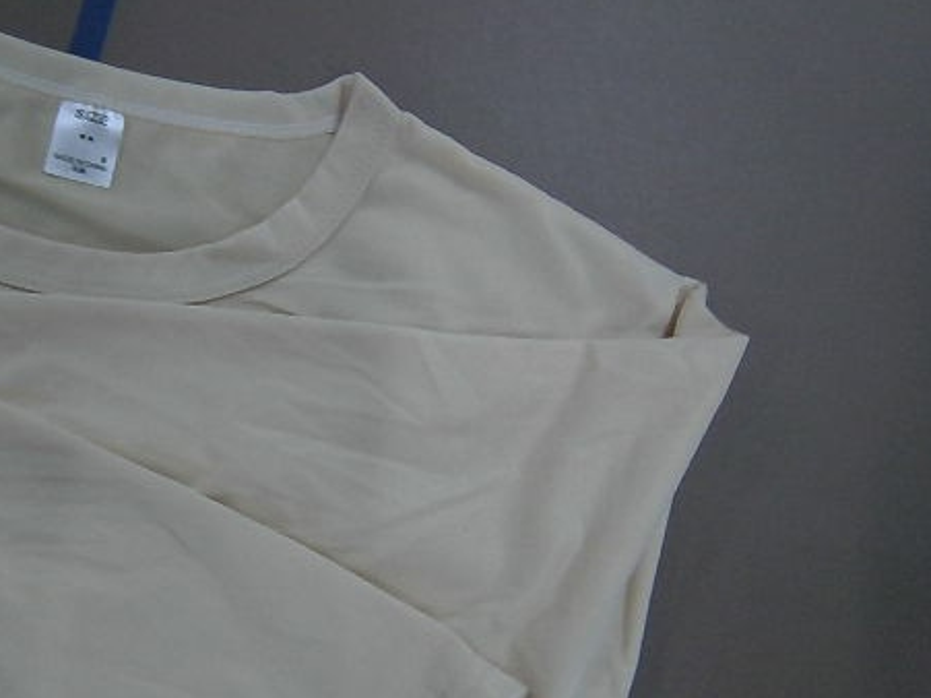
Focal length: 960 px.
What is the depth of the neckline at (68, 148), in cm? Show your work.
Actual size ≈ 8.0 cm
Opposite edges: (36, 292), (89, 61)
Size in pixels = √((89 - 36)² + (292 - 61)²) = 237 px
Depth = focal length · actual size / size in pixels = 960 · 8.0 / 237 = 32.4 cm
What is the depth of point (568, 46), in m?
0.351
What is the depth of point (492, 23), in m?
0.347
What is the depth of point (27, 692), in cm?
27.6
